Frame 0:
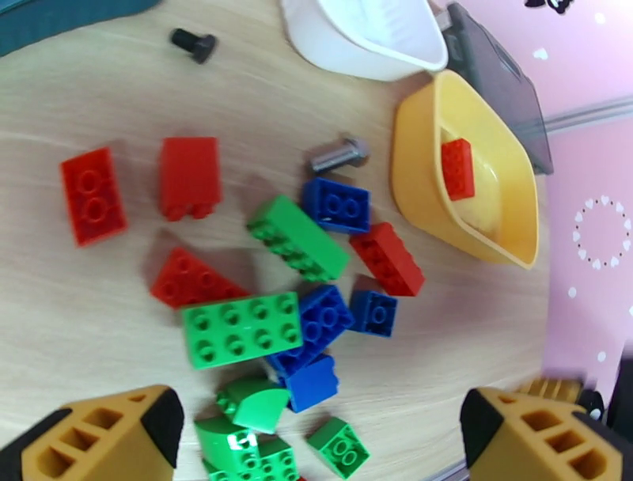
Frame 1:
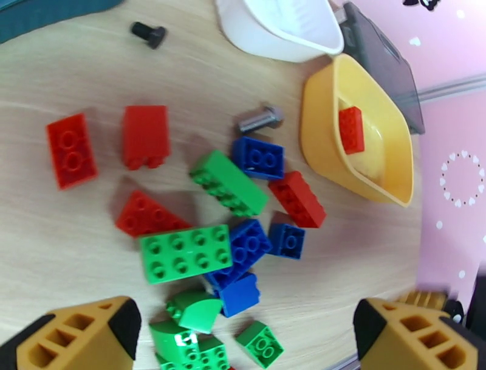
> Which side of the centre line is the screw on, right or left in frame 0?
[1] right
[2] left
[2] left
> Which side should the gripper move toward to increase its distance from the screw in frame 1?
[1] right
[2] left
[1] right
